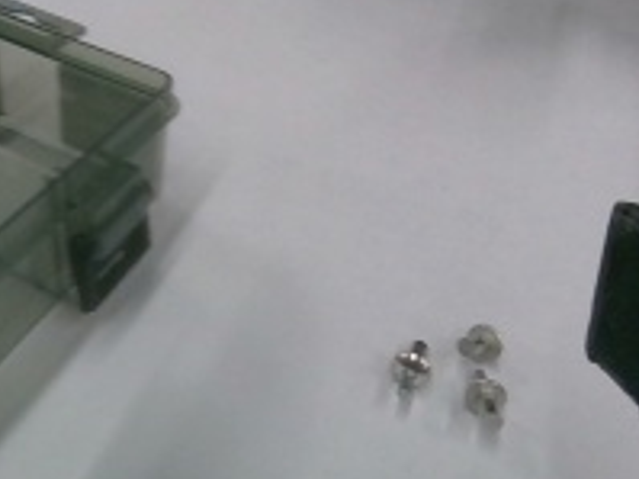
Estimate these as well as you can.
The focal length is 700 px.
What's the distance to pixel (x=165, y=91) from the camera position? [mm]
Approximately 173 mm.
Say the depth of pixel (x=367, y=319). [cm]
Approximately 19.0 cm.
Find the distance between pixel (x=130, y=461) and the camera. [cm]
Approximately 14.8 cm.
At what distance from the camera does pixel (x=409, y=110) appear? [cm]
Approximately 26.5 cm.
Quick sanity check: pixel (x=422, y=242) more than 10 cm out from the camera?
Yes.
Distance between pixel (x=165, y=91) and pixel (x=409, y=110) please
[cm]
Approximately 11.7 cm.
